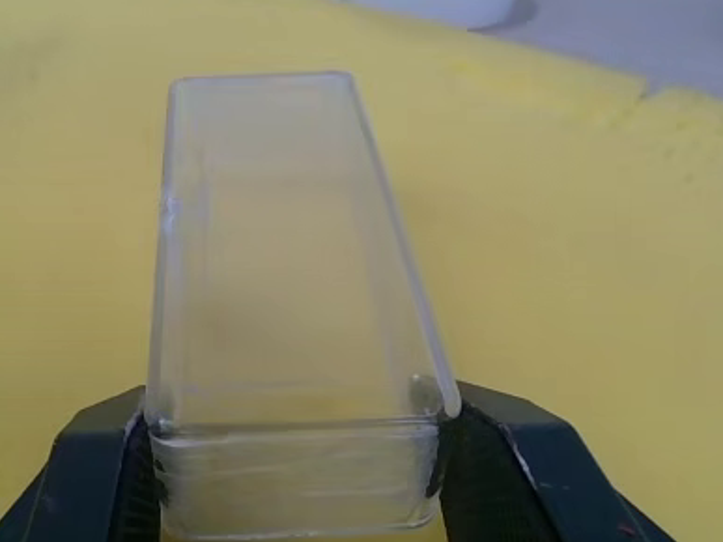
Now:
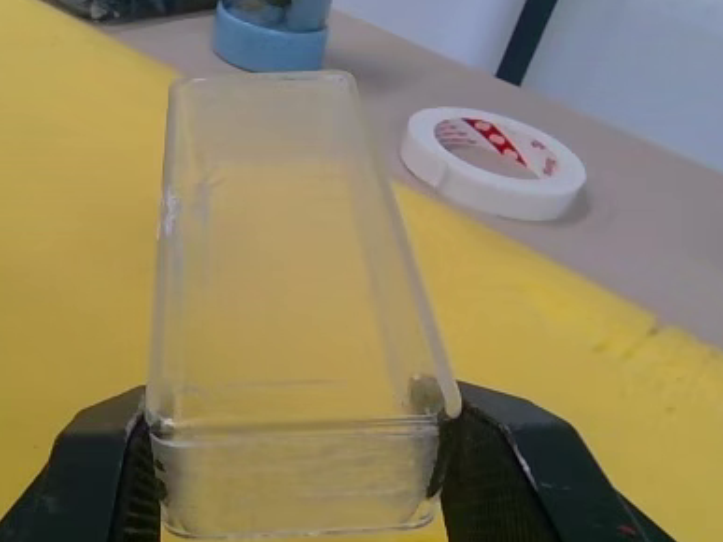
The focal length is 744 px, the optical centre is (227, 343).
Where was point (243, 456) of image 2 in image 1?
moved
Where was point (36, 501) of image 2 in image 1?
on the gripper
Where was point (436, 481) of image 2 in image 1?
on the gripper
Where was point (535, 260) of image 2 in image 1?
[468, 41]
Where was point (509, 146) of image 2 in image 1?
out of view
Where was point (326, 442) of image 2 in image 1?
moved
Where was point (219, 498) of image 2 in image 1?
moved
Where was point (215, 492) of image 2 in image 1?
moved
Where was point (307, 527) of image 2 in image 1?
moved
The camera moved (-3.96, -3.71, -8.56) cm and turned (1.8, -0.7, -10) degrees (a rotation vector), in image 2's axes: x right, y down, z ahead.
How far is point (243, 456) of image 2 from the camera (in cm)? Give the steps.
Same point in image 1: it moved, so can't triangulate
Depth ≈ 8.8 cm
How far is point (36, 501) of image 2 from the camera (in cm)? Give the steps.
Same point in image 1: it moves with the camera, so can't triangulate
Depth ≈ 6.8 cm
